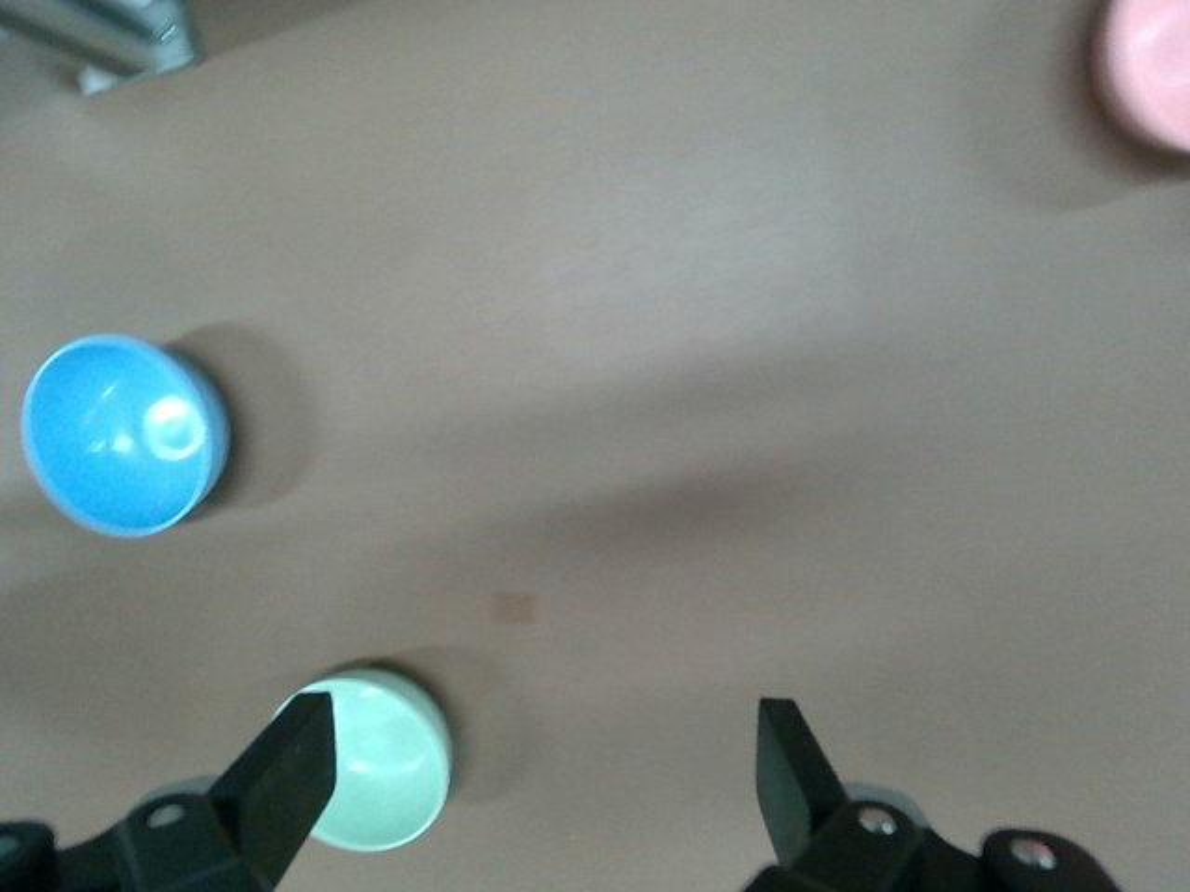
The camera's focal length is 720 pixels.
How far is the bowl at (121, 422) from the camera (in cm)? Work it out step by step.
True size ≈ 13.4 cm
Opposite edges: (29, 390), (213, 483)
Size in pixels = sqrt((213 - 29)^2 + (483 - 390)^2) = 206 px
Depth = focal length * true size / size in pixels = 720 * 13.4 / 206 = 46.8 cm
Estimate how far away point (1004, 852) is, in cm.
9.5
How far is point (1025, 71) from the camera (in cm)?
42.0
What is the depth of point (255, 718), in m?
0.57
